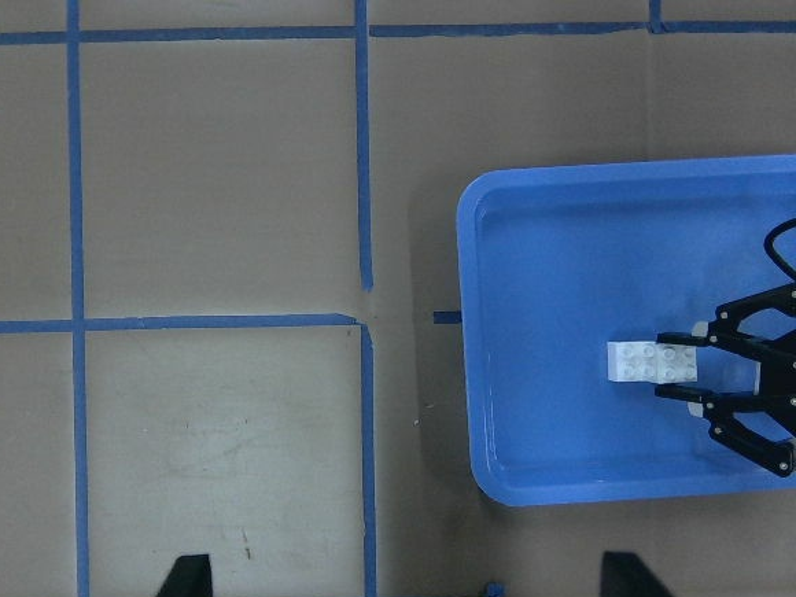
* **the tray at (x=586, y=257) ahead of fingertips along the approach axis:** 39 centimetres.
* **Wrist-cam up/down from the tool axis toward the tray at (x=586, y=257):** Up.
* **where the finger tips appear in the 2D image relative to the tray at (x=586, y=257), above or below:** Below.
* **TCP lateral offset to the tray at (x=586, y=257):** Right 17 centimetres.
